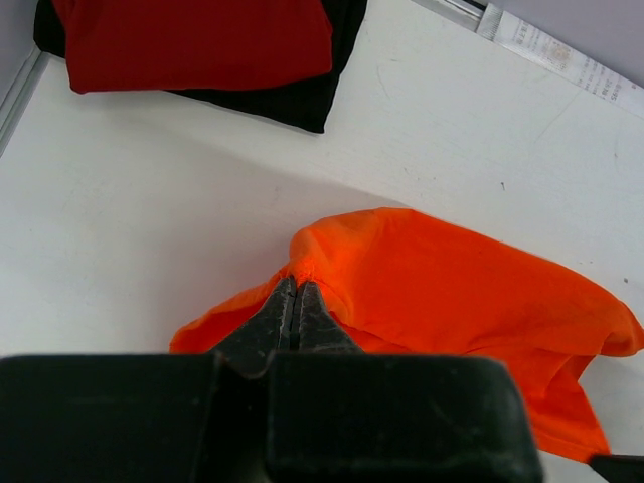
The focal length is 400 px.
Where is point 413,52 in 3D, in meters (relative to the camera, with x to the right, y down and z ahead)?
(0.117, -0.229, 0.467)

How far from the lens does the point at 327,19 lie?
0.39 meters

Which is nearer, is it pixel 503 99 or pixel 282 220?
pixel 282 220

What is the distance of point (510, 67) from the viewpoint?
0.49 meters

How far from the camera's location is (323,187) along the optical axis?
1.417ft

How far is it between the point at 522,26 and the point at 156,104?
0.47 meters

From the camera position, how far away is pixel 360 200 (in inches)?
17.26

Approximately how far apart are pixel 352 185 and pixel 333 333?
358mm

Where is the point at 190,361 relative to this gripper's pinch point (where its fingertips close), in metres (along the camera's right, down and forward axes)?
(-0.006, -0.006, -0.114)

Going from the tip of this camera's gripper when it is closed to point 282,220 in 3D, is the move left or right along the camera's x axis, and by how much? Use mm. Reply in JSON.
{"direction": "left", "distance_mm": 29}

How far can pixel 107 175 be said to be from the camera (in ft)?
1.28

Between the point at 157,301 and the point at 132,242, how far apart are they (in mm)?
64

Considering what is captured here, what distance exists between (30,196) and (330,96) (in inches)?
12.40

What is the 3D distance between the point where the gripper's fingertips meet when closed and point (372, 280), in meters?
0.26

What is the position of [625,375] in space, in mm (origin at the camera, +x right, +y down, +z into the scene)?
(385, 161, 483)

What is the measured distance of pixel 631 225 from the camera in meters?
0.50

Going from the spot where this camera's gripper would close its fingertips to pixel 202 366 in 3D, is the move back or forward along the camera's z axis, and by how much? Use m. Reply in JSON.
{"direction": "back", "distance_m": 0.110}

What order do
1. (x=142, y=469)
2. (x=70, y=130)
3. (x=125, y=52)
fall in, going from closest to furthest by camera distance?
1. (x=142, y=469)
2. (x=125, y=52)
3. (x=70, y=130)

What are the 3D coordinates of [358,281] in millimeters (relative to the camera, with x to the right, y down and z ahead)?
(44, 35, 391)

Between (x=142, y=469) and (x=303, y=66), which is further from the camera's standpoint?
(x=303, y=66)

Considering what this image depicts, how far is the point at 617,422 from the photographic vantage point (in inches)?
18.72

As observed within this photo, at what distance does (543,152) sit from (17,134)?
0.58 metres

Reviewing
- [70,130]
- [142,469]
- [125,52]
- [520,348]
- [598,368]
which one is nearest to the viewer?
[142,469]

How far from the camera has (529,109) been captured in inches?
19.28

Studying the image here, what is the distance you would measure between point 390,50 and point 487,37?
0.14m

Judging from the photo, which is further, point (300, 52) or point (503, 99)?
point (503, 99)

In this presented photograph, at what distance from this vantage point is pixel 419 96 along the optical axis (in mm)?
463
